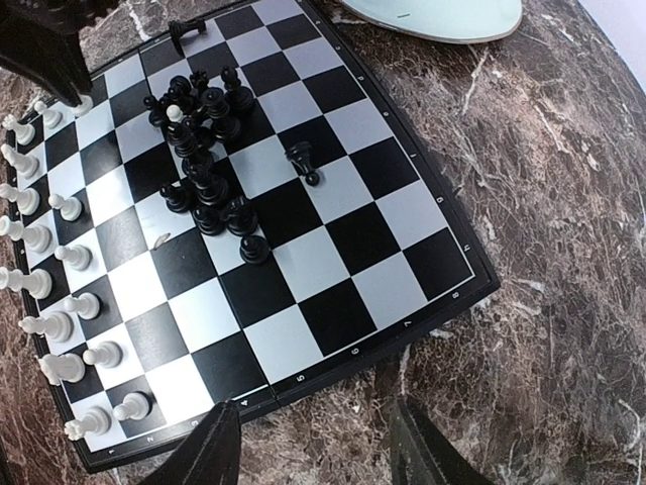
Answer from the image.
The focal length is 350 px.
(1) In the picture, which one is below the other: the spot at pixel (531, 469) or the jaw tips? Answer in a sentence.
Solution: In the picture, the spot at pixel (531, 469) is below the jaw tips.
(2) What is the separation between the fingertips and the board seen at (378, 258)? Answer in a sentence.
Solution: The Euclidean distance from the gripper fingertips to the board is 0.105 meters.
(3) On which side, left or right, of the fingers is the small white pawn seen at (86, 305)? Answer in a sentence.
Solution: To center on the small white pawn seen at (86, 305), the arm must translate left.
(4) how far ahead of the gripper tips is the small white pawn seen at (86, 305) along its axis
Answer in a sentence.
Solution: Looking down the gripper's axis, the fingertips are behind the small white pawn seen at (86, 305) by 0.073 meters.
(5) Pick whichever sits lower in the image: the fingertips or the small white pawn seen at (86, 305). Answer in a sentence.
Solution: In the image, the fingertips appear lower than the small white pawn seen at (86, 305).
